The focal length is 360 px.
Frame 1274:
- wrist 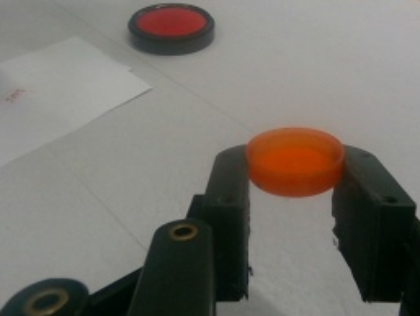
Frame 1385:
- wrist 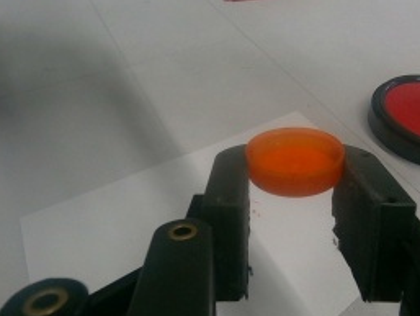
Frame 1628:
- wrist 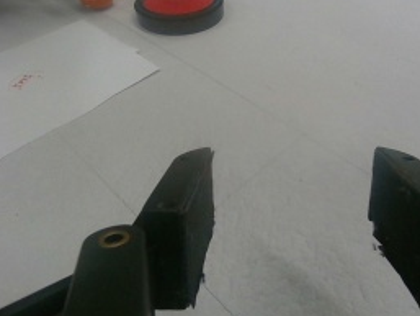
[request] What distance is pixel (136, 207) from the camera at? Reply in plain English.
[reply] The depth of pixel (136, 207) is 0.167 metres.
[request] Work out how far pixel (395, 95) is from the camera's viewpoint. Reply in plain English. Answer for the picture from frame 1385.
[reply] Along the camera's viewing axis, pixel (395, 95) is 0.193 metres out.
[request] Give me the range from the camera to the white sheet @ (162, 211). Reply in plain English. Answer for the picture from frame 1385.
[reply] Relative to the camera, the white sheet @ (162, 211) sits at a depth of 0.165 metres.
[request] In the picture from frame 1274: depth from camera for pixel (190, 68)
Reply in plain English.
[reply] Pixel (190, 68) appears at a camera distance of 0.265 metres.
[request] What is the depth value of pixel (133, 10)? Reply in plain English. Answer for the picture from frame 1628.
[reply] Pixel (133, 10) lies at roughly 0.301 metres from the camera.
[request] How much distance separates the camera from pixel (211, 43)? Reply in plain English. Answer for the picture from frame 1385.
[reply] Pixel (211, 43) has a depth from the camera of 0.266 metres.
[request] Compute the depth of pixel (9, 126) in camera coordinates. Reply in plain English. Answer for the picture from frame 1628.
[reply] Pixel (9, 126) sits 0.213 metres from the camera.
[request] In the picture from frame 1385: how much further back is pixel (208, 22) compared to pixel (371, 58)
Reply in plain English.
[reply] Relative to the camera, pixel (208, 22) is deeper than pixel (371, 58) by 0.048 metres.
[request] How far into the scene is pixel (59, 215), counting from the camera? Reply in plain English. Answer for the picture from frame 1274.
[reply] The camera depth at pixel (59, 215) is 0.177 metres.
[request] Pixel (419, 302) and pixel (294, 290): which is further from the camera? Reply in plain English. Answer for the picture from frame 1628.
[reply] Between pixel (294, 290) and pixel (419, 302), the one that lies farther from the camera is pixel (294, 290).
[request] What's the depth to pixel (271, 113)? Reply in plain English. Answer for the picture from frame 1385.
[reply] Pixel (271, 113) sits 0.206 metres from the camera.
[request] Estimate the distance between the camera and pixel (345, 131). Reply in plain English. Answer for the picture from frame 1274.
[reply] In camera coordinates, pixel (345, 131) has a depth of 0.211 metres.
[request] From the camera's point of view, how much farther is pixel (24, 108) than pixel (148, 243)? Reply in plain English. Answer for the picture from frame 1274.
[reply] Pixel (24, 108) is more remote from the camera than pixel (148, 243) by 0.072 metres.
